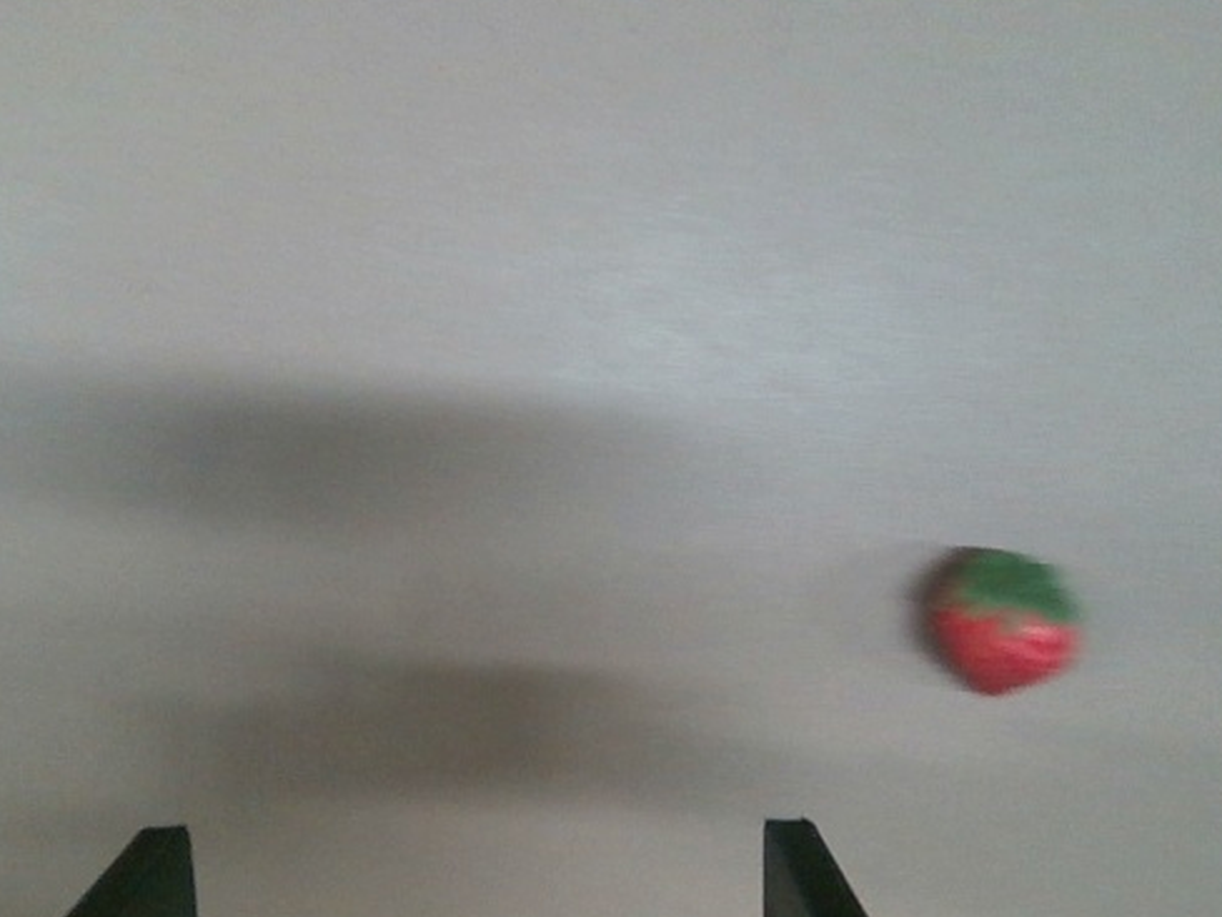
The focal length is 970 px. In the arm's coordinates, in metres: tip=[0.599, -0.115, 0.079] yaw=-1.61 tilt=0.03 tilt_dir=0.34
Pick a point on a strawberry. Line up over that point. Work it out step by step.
Strawberry: at (1002, 620)
Spot straight below the gripper: (501, 697)
Error right in the picture ≈ 0.117 m
Error up in the picture ≈ 0.023 m
Picture right, in the arm's axes = (cos(yaw), sin(yaw)) = (cos(-1.61), sin(-1.61)) = (-0.039, -0.999)
Picture up, in the arm's axes = (-sin(yaw), cos(yaw)) = (0.999, -0.039)
Move = error right · picture right + error up · picture up = 0.117 · (-0.039, -0.999) + 0.023 · (0.999, -0.039) = (0.018, -0.118) m
Target = tip + move = (0.599, -0.115) + (0.018, -0.118) = (0.617, -0.233) m
Distance to move = √(0.018² + (-0.118)²) = 0.119 m
Already lined up (within 0.02 m)? 0.119 ≥ 0.02, so no
